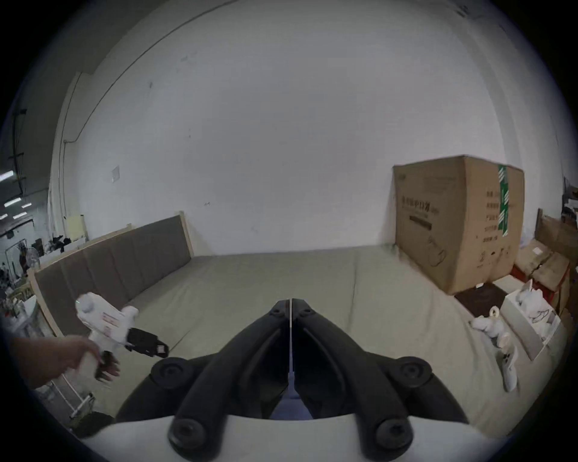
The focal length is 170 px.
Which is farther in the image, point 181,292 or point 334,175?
point 334,175

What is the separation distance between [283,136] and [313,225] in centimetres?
58.1

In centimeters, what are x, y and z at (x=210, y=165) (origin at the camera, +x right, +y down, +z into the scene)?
(-54.4, -45.6, 105.1)

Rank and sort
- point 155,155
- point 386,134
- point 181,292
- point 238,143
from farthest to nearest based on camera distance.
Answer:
point 155,155
point 238,143
point 386,134
point 181,292

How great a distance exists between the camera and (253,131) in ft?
3.11

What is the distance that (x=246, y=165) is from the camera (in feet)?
3.33

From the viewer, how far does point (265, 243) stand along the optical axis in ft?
3.71

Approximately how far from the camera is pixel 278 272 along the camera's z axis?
2.730 feet

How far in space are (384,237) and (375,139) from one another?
2.028 ft

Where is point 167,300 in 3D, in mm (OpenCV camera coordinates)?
(-572, 329, 633)

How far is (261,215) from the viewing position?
1086 mm

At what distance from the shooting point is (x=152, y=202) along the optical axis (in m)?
1.22

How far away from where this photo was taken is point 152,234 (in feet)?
2.84

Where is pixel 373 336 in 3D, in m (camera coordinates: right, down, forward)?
(0.232, 0.287, 0.373)

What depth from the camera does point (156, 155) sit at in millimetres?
1096

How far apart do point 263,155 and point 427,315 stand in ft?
3.67

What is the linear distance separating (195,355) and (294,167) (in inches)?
39.82

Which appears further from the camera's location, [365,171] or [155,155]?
[155,155]

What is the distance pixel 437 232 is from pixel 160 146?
192.1 cm

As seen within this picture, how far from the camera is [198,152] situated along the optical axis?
1.04 m

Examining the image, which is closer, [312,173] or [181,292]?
[181,292]

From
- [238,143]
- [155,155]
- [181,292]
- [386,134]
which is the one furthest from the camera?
[155,155]

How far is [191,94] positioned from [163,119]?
34.5cm
